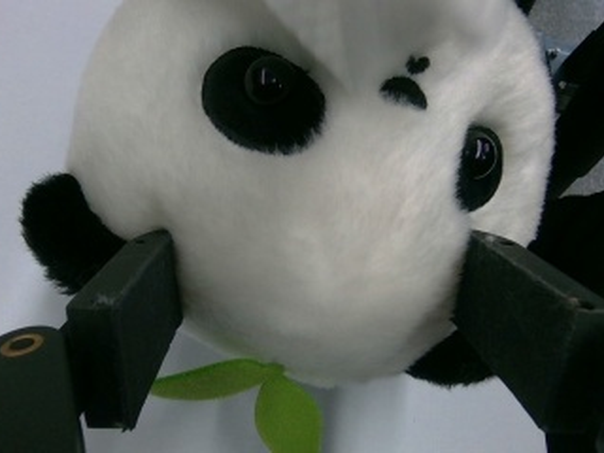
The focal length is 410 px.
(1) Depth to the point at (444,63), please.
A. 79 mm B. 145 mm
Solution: A
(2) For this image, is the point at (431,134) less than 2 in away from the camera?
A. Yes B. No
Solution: B
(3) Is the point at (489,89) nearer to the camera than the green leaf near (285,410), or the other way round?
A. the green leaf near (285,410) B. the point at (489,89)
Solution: B
